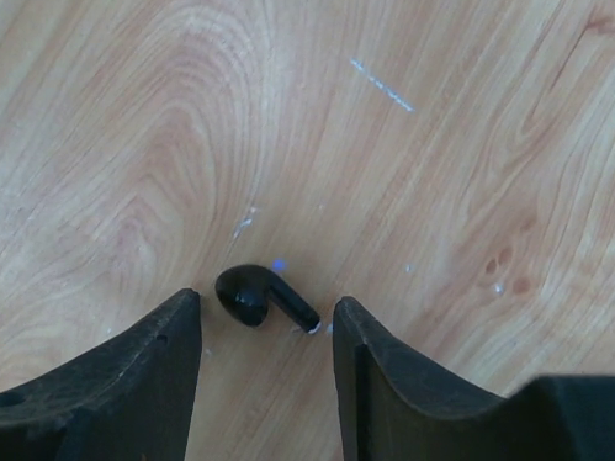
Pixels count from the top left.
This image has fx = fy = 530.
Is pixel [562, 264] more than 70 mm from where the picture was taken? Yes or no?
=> yes
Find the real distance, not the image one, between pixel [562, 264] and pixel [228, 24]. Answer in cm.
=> About 12.0 cm apart.
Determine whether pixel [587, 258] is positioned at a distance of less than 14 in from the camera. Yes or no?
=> yes
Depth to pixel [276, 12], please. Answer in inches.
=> Maybe 5.7 in.
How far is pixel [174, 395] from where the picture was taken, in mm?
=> 115 mm from the camera.
